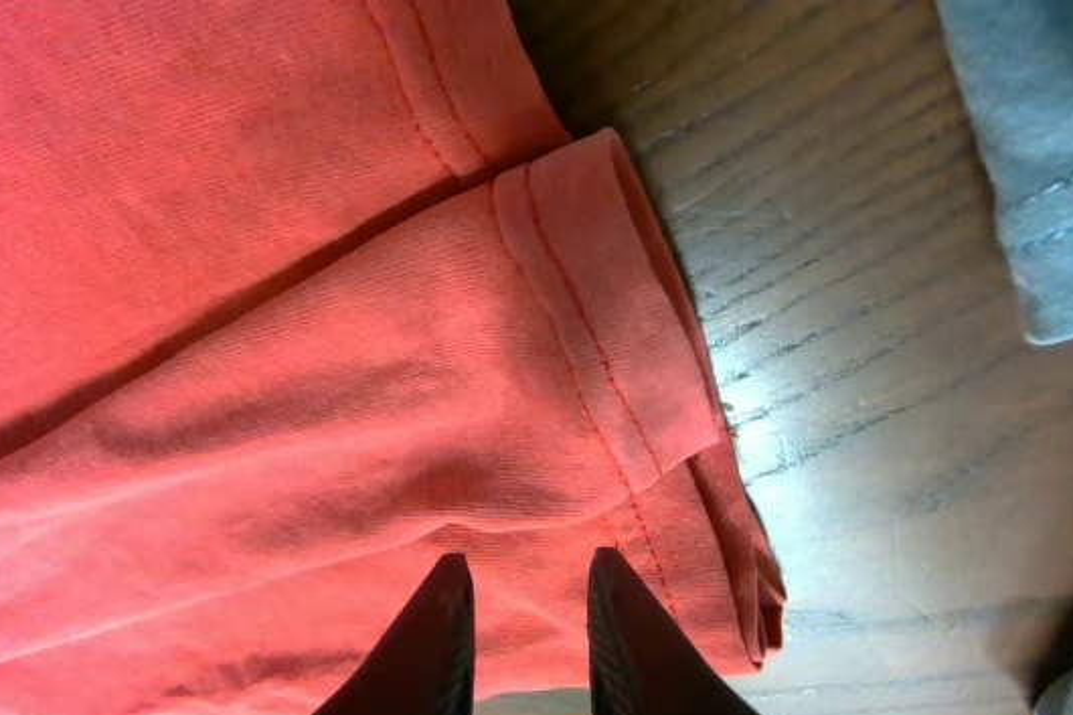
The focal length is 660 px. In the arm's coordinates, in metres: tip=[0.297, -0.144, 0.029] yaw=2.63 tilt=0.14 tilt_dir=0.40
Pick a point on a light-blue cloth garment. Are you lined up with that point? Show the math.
Light-blue cloth garment: pixel (1065, 61)
Where the gripper would land: (545, 428)
Error right in the image ≈ 0.060 m
Error up in the image ≈ 0.069 m
Image right, in the arm's axes = (cos(yaw), sin(yaw)) = (cos(2.63), sin(2.63)) = (-0.872, 0.490)
Image up, in the arm's axes = (-sin(yaw), cos(yaw)) = (-0.490, -0.872)
Move = error right × image right + error up × image up = 0.060 × (-0.872, 0.490) + 0.069 × (-0.490, -0.872) = (-0.086, -0.031) m
New position = tip + move = (0.297, -0.144) + (-0.086, -0.031) = (0.211, -0.175) m
Length of the move = √((-0.086)² + (-0.031)²) = 0.091 m
Lined up (within 0.02 m)? 0.091 ≥ 0.02, so no
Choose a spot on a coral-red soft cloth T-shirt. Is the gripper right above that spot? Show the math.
Coral-red soft cloth T-shirt: pixel (296, 355)
Where the gripper would land: (545, 428)
Error right in the image ≈ -0.047 m
Error up in the image ≈ 0.016 m
Image right, in the arm's axes = (cos(yaw), sin(yaw)) = (cos(2.63), sin(2.63)) = (-0.872, 0.490)
Image up, in the arm's axes = (-sin(yaw), cos(yaw)) = (-0.490, -0.872)
Move = error right × image right + error up × image up = -0.047 × (-0.872, 0.490) + 0.016 × (-0.490, -0.872) = (0.033, -0.037) m
New position = tip + move = (0.297, -0.144) + (0.033, -0.037) = (0.330, -0.181) m
Length of the move = √(0.033² + (-0.037)²) = 0.050 m
Lined up (within 0.02 m)? 0.050 ≥ 0.02, so no
